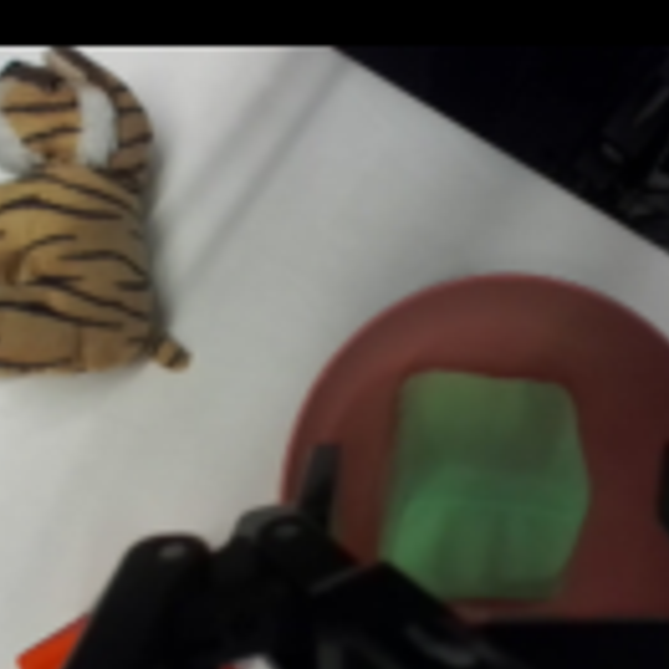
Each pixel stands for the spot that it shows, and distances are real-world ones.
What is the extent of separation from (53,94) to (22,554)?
194mm

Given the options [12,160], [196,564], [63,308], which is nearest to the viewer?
[196,564]

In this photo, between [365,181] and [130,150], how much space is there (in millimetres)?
104

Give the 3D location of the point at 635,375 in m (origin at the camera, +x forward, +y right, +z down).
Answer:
(0.238, 0.121, 0.016)

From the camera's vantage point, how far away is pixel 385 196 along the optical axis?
0.300 meters

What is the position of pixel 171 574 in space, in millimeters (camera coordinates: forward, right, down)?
(100, -26, 38)

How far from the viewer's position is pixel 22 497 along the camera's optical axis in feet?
0.936

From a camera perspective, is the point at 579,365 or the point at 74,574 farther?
the point at 74,574

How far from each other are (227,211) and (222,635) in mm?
225

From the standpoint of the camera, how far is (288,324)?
0.293 metres

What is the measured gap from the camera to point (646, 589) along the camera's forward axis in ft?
0.768

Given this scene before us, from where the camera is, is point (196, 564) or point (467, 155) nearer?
point (196, 564)

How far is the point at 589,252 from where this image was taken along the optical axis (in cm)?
29.2

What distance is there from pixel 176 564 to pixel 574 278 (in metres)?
0.244

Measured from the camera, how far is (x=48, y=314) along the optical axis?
23.3 cm

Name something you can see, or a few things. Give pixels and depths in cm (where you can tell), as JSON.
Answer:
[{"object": "striped tiger toy", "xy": [53, 242], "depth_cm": 24.3}, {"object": "pink bowl", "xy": [666, 370], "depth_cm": 22.7}, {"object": "green triangle", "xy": [492, 487]}, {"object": "red cube", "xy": [63, 661]}]

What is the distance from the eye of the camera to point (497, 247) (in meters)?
0.295

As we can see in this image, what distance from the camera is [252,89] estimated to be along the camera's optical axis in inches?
12.24
